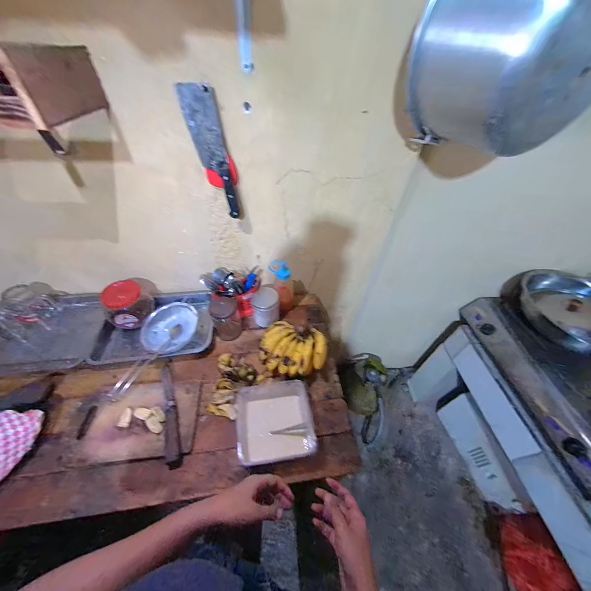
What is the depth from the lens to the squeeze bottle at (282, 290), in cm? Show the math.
Opposite edges: (275, 260), (288, 311)
Real size across the line of sight ≈ 17.4 cm
Apparent size = √((288 - 275)² + (311 - 260)²) = 53 px
Focal length ≈ 250 px
Depth = focal length · real size / apparent size = 250 · 17.4 / 53 = 82.1 cm
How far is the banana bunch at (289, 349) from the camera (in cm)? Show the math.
Opposite edges: (259, 349), (328, 349)
Real size across the line of sight ≈ 19.9 cm
Apparent size = 328 - 259 = 69 px
Depth = focal length · real size / apparent size = 250 · 19.9 / 69 = 72.1 cm
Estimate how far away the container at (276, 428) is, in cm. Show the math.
Opposite edges: (275, 381), (275, 463)
Real size across the line of sight ≈ 20.4 cm
Apparent size = 463 - 381 = 82 px
Depth = focal length · real size / apparent size = 250 · 20.4 / 82 = 62.2 cm
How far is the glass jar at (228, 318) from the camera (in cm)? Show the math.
Opposite edges: (218, 296), (230, 341)
Real size across the line of sight ≈ 14.6 cm
Apparent size = √((230 - 218)² + (341 - 296)²) = 47 px
Depth = focal length · real size / apparent size = 250 · 14.6 / 47 = 77.7 cm
